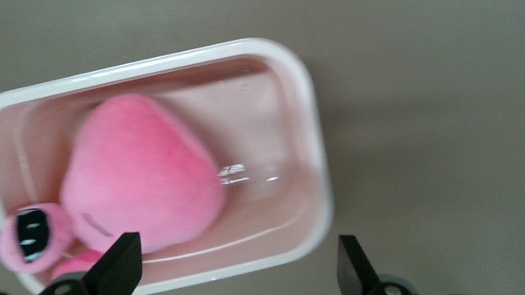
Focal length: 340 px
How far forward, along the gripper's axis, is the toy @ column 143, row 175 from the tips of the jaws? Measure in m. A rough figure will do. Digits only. 0.17
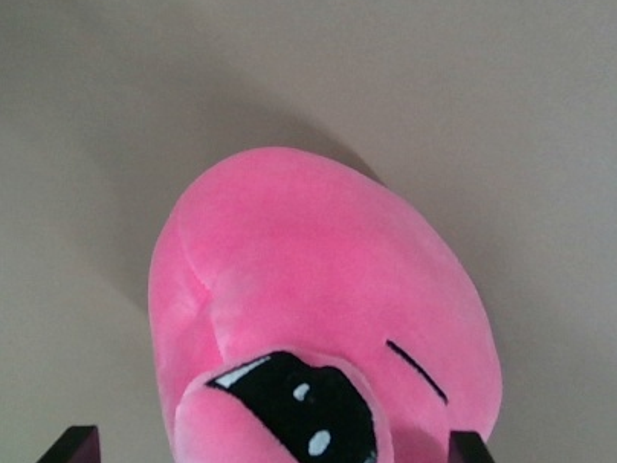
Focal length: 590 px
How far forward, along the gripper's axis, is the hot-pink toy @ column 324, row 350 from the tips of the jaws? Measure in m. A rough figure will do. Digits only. 0.03
